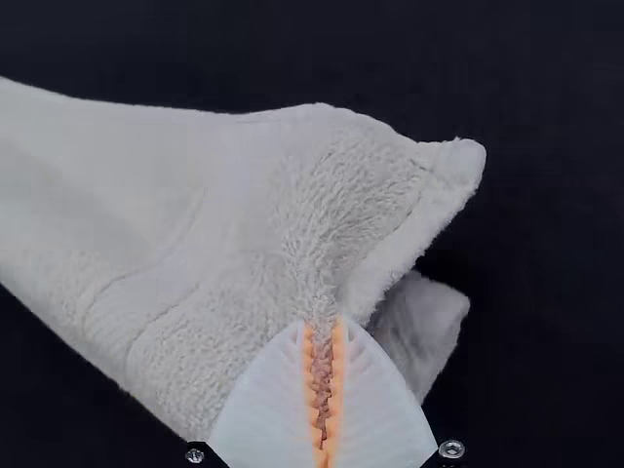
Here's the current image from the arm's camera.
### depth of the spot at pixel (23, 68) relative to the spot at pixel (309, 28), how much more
I'd say 96 millimeters.

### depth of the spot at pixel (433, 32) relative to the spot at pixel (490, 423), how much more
I'd say 56 millimeters.

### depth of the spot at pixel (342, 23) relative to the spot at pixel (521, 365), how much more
I'd say 71 millimeters.

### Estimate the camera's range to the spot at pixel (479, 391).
It's roughly 168 millimeters from the lens.

